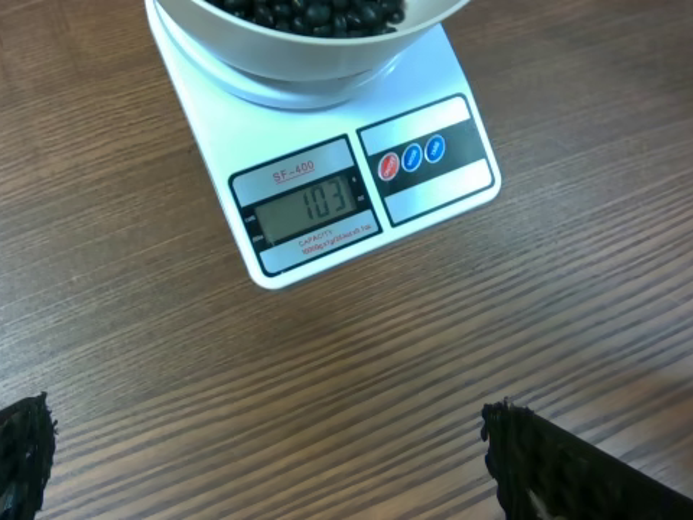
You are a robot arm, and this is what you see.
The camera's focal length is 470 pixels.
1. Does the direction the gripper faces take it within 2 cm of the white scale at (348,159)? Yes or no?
No
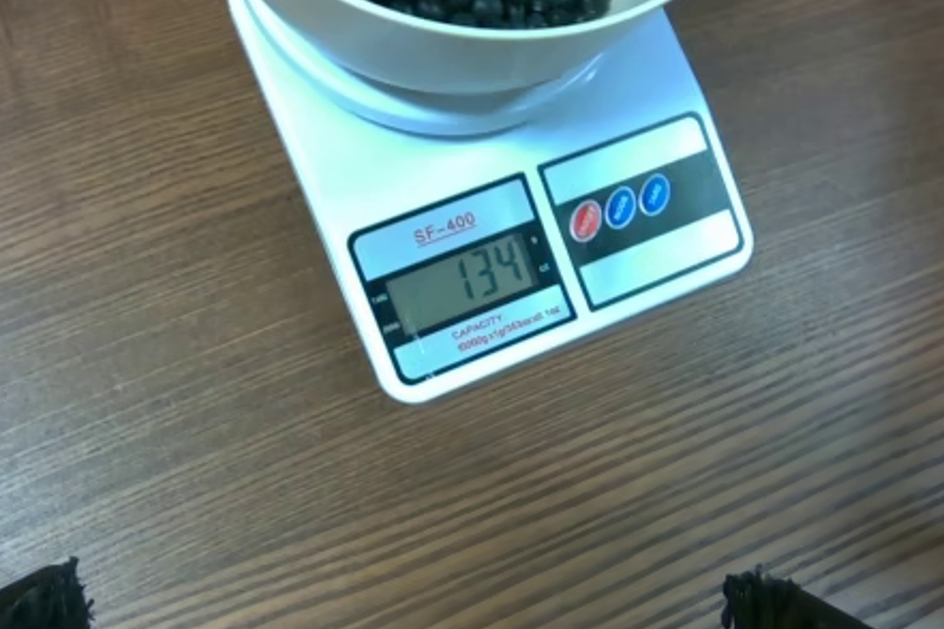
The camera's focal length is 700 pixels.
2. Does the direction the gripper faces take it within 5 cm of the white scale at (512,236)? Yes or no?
Yes
